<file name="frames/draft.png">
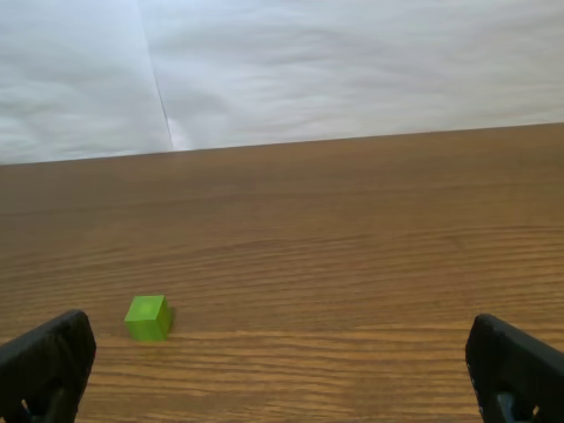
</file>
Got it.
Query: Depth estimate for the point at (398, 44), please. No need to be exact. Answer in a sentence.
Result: By my estimate, the point at (398, 44) is 0.55 m from the camera.
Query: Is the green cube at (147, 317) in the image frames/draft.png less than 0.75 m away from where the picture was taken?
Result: Yes
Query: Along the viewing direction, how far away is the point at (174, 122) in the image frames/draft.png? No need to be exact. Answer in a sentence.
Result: The camera sees the point at (174, 122) in the image frames/draft.png at a depth of 0.63 m.
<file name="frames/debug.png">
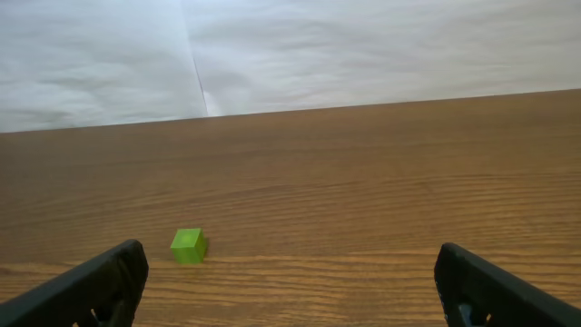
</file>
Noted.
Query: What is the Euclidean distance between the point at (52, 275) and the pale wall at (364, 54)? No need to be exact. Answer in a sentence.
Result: The straight-line distance between the point at (52, 275) and the pale wall at (364, 54) is 0.58 m.
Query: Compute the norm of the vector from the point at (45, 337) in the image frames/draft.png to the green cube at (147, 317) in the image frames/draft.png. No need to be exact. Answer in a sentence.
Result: The distance separating the point at (45, 337) in the image frames/draft.png and the green cube at (147, 317) in the image frames/draft.png is roughly 0.24 m.
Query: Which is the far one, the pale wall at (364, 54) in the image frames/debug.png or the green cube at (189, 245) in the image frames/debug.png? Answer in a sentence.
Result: As for the pale wall at (364, 54) in the image frames/debug.png and the green cube at (189, 245) in the image frames/debug.png, the farther away is the pale wall.
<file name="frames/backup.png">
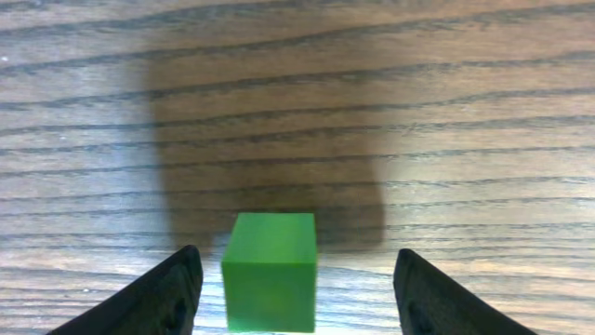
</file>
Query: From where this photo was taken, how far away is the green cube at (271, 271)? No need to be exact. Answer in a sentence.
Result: Measured from the camera, the green cube at (271, 271) is 0.08 m away.
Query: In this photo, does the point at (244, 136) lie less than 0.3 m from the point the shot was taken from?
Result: Yes
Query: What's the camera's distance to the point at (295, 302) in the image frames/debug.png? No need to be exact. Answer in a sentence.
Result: The z-distance from the camera to the point at (295, 302) in the image frames/debug.png is 0.27 m.
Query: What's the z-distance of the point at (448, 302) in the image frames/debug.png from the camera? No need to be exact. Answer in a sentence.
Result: Looking through the camera, the point at (448, 302) in the image frames/debug.png is about 0.09 m away.
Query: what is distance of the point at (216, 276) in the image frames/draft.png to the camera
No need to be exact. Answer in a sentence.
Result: Seen from the camera, the point at (216, 276) in the image frames/draft.png lies at a depth of 0.38 m.
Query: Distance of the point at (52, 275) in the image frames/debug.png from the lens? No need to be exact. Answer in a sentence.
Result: From the lens, the point at (52, 275) in the image frames/debug.png is about 0.32 m away.
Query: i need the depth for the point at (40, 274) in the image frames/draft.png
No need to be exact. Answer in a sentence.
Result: The depth of the point at (40, 274) in the image frames/draft.png is 0.41 m.
